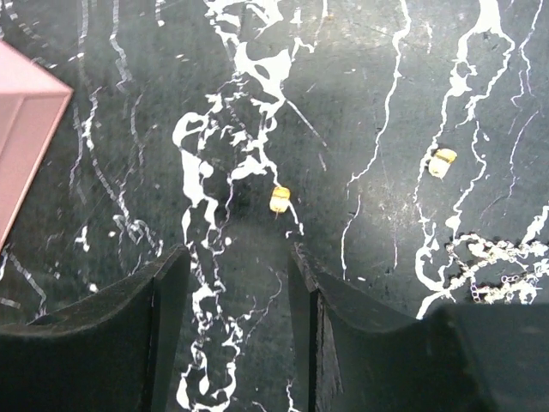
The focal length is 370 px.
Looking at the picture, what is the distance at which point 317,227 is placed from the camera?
209 millimetres

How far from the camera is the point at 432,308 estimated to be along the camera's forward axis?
21.8 cm

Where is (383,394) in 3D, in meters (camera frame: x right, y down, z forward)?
(0.014, 0.025, 0.049)

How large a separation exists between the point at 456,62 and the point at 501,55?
1.9cm

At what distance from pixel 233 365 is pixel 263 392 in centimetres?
2.9

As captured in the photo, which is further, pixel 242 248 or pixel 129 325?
pixel 242 248

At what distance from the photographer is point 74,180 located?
0.213 m

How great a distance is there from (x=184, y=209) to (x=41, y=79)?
3.89 inches

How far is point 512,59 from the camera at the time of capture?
0.176 m

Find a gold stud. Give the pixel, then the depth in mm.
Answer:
(280,199), 201 mm

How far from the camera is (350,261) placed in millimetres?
213

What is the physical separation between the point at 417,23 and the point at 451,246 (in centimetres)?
11.3

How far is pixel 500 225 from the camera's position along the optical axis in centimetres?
19.9

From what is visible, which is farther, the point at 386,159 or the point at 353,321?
the point at 386,159

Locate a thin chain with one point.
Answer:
(526,256)

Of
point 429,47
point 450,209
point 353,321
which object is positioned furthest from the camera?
point 450,209

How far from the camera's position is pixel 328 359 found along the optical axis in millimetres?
66

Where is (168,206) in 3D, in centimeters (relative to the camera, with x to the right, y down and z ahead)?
(-6.2, 0.0, 21.3)

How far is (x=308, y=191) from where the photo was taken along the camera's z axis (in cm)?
20.3
